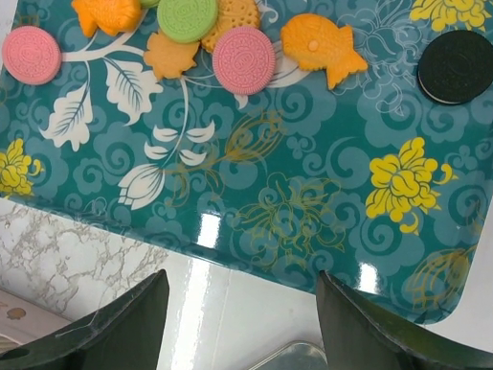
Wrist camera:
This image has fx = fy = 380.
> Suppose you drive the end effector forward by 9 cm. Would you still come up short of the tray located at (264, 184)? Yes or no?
Yes.
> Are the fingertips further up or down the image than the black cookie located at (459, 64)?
Down.
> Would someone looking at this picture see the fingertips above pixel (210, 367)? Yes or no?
Yes.
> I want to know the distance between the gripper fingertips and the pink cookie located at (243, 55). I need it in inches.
About 7.1 in.
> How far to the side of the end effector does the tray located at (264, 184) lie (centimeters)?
1.7 cm to the right.
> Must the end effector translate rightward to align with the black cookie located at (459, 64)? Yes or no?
Yes.
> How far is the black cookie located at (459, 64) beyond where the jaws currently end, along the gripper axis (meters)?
About 0.152 m.
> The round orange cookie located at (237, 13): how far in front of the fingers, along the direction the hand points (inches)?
About 8.1 in.
